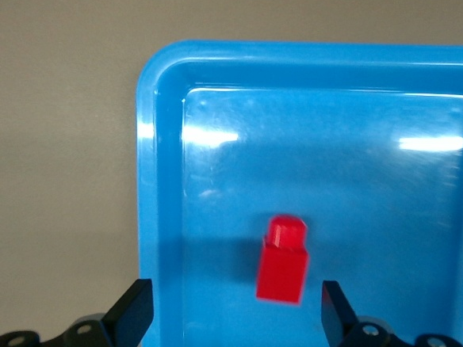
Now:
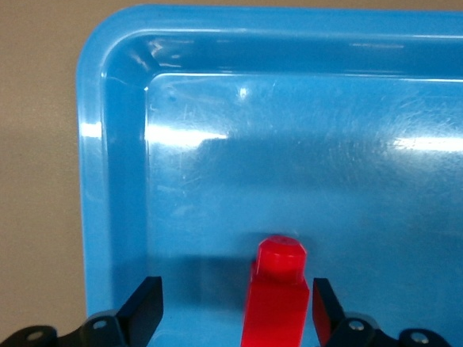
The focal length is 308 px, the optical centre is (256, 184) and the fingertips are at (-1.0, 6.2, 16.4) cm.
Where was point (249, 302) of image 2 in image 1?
[262, 263]
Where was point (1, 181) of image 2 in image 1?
[70, 171]
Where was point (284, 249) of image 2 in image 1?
[289, 223]
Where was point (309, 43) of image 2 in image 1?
[309, 68]
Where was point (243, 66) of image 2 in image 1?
[258, 83]
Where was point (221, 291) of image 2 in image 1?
[240, 259]
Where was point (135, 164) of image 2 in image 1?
[174, 158]
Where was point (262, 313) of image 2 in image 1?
[272, 271]
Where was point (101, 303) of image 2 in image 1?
[151, 274]
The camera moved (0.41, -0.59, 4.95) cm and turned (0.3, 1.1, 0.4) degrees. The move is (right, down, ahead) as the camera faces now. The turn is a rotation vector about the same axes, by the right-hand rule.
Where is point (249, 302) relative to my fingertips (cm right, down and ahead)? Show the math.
Same point in image 1: (262, 263)
Lens distortion: small
With the camera's turn undone = (262, 263) rotated by (-0.3, -1.1, -0.4) degrees = (257, 265)
Disparity in y = 265 - 302 = -37 px
Pixels from centre = 265 - 184 = 81 px
Depth = (focal length × move down - pixels from centre × move ahead) / disparity = (308 × (-0.59) - 81 × 4.95) / (-37) = (-181.72 - 400.95) / (-37) = -582.67 / (-37) = 15.7 cm
Right of the camera = (x - centre x) × depth / focal length = (249 - 256) × 15.7 / 308 = -0.4 cm
Down from the camera = (y - centre y) × depth / focal length = (302 - 184) × 15.7 / 308 = 6.0 cm
From the fingertips = (right, down, depth) - fingertips = (-0.4, 6.0, 15.7) - (-1.0, 6.2, 16.4) = (0.6, -0.2, -0.7) cm
Between the fingers? yes
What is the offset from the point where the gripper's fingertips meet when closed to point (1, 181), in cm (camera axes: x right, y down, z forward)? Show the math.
Same point in image 1: (70, 171)
Lens distortion: small
With the camera's turn undone = (70, 171) rotated by (-0.3, -1.1, -0.4) degrees = (62, 174)
Disparity in x = 62 - 1 = 61 px
Pixels from centre = 62 - 256 = -194 px
Depth = (focal length × move right - pixels from centre × move ahead) / disparity = (308 × 0.41 - (-194) × 4.95) / 61 = (126.28 - (-960.3)) / 61 = 1086.58 / 61 = 17.8 cm
Right of the camera ≈ -14.9 cm
Down from the camera ≈ -0.2 cm
From the fingertips = (right, down, depth) - fingertips = (-14.9, -0.2, 17.8) - (-1.0, 6.2, 16.4) = (-13.9, -6.4, 1.4) cm
Between the fingers? no
